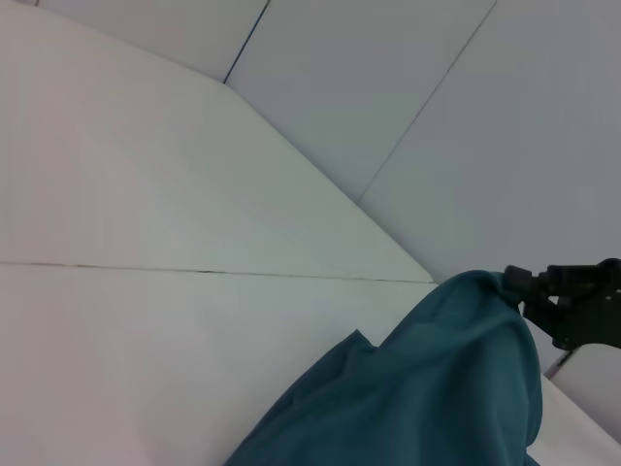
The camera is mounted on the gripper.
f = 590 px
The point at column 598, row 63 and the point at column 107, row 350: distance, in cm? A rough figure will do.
71 cm
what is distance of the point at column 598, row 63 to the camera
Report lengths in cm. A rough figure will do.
77 cm
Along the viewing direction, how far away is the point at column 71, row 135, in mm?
564 mm
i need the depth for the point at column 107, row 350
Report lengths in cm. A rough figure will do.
34 cm
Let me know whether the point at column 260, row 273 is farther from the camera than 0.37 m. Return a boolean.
true
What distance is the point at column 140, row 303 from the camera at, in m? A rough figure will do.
0.40 m
